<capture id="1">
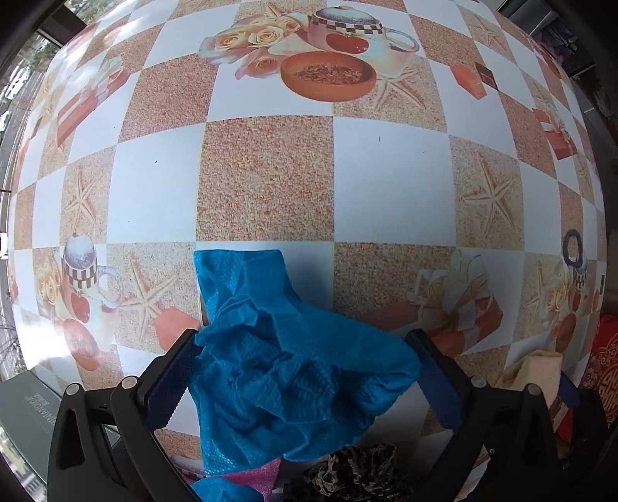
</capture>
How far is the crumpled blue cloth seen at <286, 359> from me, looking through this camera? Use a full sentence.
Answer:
From the lens, the crumpled blue cloth seen at <286, 359> is about 68 mm away.
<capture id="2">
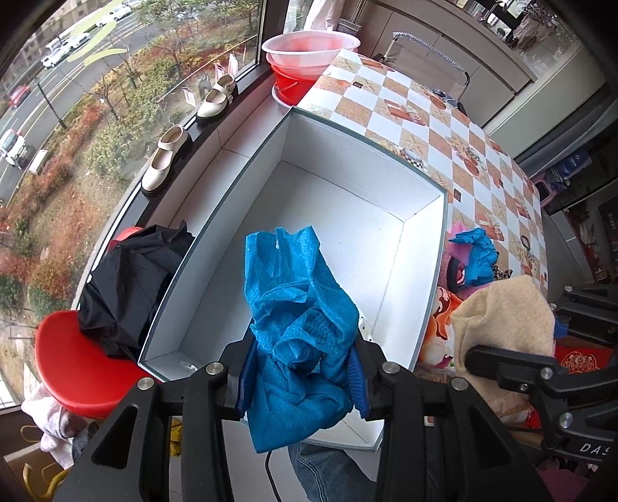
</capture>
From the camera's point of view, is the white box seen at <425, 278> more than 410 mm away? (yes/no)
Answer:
no
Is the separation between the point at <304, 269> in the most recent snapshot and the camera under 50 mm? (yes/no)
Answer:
no
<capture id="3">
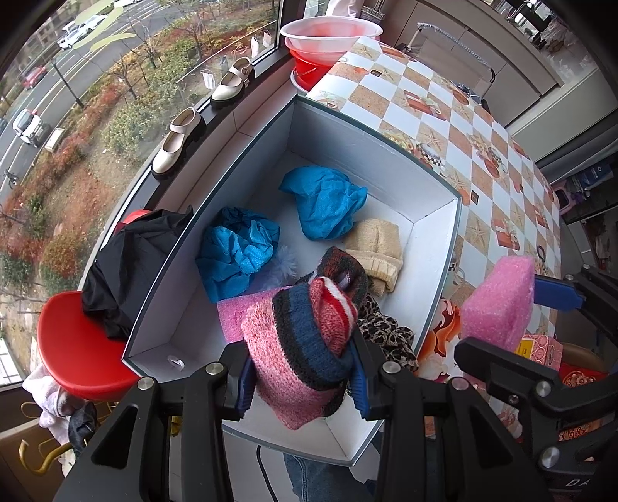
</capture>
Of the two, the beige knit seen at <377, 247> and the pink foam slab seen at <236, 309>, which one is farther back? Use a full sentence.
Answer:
When the beige knit seen at <377, 247> and the pink foam slab seen at <236, 309> are compared by camera distance, the farther is the beige knit.
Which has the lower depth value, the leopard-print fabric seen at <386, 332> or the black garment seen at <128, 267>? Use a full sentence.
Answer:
From the camera's viewpoint, the closer of the leopard-print fabric seen at <386, 332> and the black garment seen at <128, 267> is the leopard-print fabric.
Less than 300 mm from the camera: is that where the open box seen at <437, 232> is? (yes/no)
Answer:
yes
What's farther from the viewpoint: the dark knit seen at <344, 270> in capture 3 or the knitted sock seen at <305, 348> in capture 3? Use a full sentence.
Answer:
Ranking the dark knit seen at <344, 270> in capture 3 and the knitted sock seen at <305, 348> in capture 3 by depth, the farther comes out as the dark knit.
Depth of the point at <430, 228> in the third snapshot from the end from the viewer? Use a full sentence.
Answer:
Relative to the camera, the point at <430, 228> in the third snapshot from the end sits at a depth of 105 mm.
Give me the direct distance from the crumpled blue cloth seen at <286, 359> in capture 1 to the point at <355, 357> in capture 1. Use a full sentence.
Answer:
A string stretched from the crumpled blue cloth seen at <286, 359> in capture 1 to the point at <355, 357> in capture 1 would measure 21 mm.
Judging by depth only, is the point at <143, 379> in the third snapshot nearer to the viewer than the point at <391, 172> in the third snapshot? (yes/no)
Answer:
yes
